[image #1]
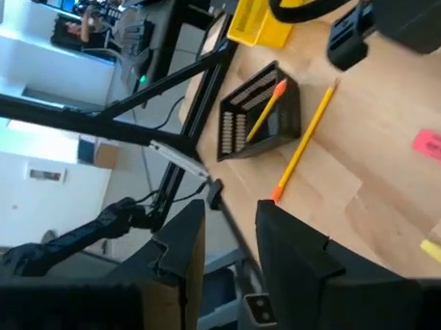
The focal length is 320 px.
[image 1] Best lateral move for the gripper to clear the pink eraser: left.
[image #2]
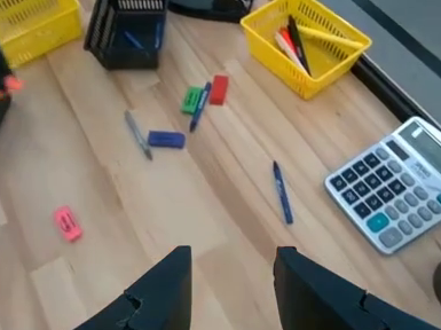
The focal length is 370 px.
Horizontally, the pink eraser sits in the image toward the left.
